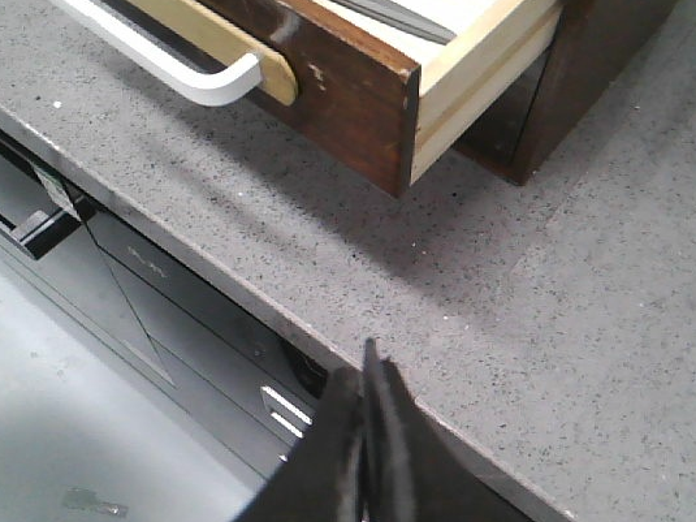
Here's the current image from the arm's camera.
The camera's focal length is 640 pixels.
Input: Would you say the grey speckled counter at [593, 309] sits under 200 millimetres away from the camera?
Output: No.
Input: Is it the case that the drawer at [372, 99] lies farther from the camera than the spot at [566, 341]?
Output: No.
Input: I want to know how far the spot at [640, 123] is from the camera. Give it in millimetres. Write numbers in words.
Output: Four hundred seventy-four millimetres.
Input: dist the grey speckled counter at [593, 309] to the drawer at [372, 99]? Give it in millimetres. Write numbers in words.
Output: Two hundred twenty millimetres.
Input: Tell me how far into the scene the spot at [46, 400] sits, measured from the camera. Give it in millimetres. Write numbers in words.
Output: One thousand two hundred fifty millimetres.
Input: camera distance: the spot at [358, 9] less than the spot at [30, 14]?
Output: Yes.
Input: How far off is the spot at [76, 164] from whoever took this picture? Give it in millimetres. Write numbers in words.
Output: Four hundred fifty millimetres.
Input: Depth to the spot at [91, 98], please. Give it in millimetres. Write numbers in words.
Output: Four hundred eighty millimetres.
